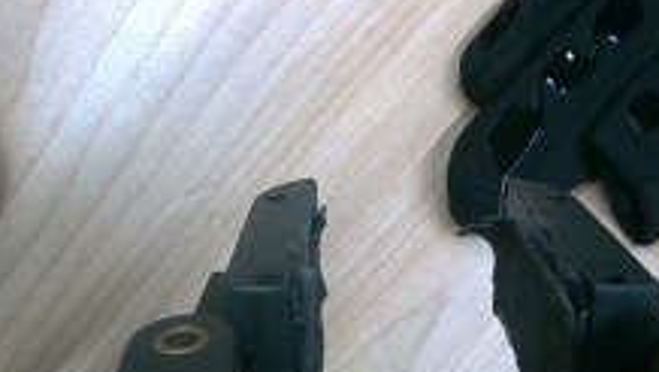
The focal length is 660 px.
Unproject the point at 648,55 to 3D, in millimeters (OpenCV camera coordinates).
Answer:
(86, -35, 175)

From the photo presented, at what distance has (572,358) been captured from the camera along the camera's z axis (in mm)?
79

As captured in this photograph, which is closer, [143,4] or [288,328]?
[288,328]

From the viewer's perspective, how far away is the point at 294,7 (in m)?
0.184

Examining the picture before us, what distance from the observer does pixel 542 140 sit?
0.168 metres

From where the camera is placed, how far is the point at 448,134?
17.9 centimetres

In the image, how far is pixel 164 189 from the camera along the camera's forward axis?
16.8 cm

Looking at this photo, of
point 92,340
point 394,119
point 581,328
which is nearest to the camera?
point 581,328

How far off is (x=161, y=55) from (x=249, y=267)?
0.107 metres

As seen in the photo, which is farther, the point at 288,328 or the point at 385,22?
the point at 385,22

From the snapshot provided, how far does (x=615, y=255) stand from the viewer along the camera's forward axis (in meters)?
0.084

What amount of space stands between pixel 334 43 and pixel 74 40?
6.7cm

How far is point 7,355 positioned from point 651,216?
6.43 inches

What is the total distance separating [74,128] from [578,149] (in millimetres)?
129

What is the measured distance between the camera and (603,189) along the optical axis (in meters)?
0.176

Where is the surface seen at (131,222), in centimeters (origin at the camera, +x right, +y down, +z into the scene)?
(-4.9, 0.9, 16.5)

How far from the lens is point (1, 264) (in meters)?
0.160

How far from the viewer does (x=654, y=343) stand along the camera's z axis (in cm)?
7.5

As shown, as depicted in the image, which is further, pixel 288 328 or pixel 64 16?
pixel 64 16

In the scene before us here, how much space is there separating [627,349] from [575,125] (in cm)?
10.2

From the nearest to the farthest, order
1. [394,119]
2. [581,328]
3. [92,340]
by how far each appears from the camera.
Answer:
[581,328] → [92,340] → [394,119]

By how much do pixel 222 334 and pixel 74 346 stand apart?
9.5 cm

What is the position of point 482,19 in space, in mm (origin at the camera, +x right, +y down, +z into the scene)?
(44, -47, 189)
